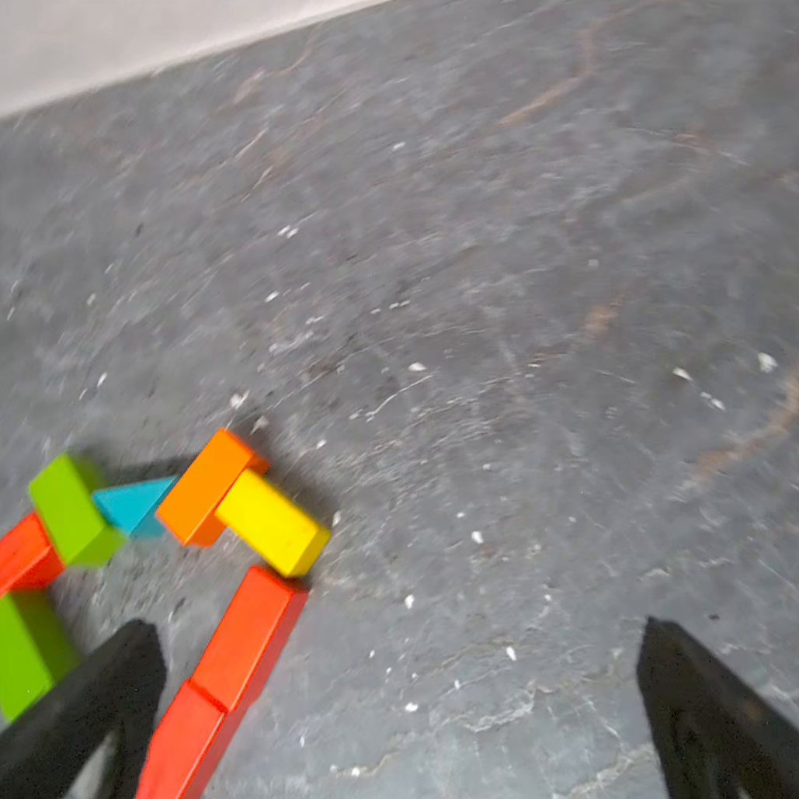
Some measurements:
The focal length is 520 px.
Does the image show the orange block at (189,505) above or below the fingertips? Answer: above
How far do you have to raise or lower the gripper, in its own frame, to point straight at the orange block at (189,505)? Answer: down 128mm
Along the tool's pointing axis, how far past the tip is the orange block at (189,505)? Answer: 173mm
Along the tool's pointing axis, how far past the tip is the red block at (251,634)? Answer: 121mm
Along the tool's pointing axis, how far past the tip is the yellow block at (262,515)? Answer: 165mm
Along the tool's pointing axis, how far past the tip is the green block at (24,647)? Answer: 129mm
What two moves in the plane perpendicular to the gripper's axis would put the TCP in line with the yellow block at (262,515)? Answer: left 88mm, then down 127mm
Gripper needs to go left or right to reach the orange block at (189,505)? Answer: left
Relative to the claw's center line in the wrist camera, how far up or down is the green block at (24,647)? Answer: down 187mm
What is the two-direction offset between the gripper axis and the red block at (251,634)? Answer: left 86mm, then down 163mm
